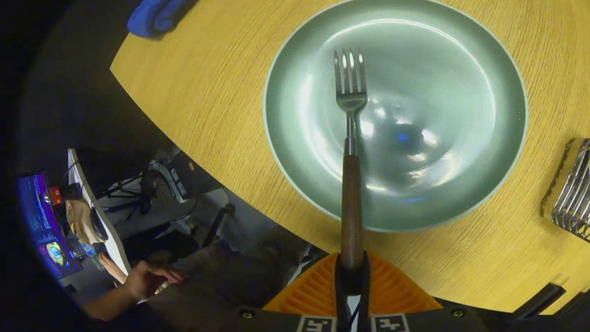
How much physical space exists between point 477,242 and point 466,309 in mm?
145

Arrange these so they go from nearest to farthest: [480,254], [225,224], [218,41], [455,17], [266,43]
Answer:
[455,17] < [480,254] < [266,43] < [218,41] < [225,224]

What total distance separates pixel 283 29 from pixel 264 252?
55.6cm

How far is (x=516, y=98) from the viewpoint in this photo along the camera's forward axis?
0.10 m

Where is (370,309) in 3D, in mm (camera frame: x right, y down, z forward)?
(27, 68, 74)

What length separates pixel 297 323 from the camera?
0.07 metres

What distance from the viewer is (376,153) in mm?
173

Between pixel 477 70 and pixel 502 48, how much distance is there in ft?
0.11

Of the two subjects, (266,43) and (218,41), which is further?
(218,41)

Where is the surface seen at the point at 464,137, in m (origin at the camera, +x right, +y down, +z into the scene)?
(0.130, -0.027, 0.143)

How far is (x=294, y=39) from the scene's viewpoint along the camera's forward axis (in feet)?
0.52

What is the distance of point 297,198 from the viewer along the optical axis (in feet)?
0.69

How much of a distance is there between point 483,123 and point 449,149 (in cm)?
4.0

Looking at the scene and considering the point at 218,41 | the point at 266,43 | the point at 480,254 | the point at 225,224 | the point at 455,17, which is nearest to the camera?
the point at 455,17

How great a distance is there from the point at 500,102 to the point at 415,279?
0.21 meters

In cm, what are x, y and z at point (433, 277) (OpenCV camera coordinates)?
(12.9, 13.0, 17.2)

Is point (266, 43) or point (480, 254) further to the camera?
point (266, 43)

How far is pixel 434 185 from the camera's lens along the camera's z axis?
15.5cm

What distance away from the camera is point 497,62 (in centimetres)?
10.9

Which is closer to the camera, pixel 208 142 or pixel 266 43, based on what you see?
pixel 266 43

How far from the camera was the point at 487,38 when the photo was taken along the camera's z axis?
0.10 metres

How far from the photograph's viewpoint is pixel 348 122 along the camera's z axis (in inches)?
6.53

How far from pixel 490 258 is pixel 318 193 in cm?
18.7
